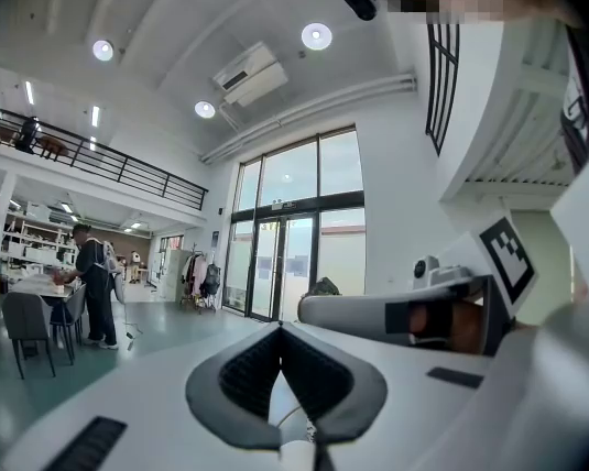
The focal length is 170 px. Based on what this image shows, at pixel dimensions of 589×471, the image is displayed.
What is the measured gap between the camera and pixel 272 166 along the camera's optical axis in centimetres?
407.4

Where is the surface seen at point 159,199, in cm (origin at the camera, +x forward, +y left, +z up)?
(335.5, 339.2, 95.3)

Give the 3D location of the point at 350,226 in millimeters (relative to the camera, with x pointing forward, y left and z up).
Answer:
(2914, -999, 169)

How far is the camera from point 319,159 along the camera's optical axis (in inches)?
133.96

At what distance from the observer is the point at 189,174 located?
434.2cm

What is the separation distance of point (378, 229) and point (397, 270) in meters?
0.651

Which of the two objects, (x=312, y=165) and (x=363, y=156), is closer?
(x=363, y=156)

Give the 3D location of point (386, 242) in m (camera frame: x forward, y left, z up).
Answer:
(2.292, -1.348, -0.096)

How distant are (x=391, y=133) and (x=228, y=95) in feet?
11.566

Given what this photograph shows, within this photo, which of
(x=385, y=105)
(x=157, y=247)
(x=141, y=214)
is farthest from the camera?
(x=157, y=247)

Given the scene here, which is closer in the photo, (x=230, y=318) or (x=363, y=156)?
(x=363, y=156)

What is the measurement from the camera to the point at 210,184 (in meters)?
4.790

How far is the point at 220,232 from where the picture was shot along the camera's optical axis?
13.255 ft

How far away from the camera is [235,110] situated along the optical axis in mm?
3940

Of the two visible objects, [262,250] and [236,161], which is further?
[236,161]

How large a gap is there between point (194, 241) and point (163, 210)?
1432 millimetres

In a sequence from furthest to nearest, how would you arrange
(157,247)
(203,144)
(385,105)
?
(157,247) > (203,144) > (385,105)

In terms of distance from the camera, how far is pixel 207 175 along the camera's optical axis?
490.1 cm

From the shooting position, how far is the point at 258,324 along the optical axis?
10.149 feet

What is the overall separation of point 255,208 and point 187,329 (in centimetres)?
297.5

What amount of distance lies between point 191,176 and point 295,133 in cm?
334.4

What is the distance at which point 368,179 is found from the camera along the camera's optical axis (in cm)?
259.8

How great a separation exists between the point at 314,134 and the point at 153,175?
13.913 feet
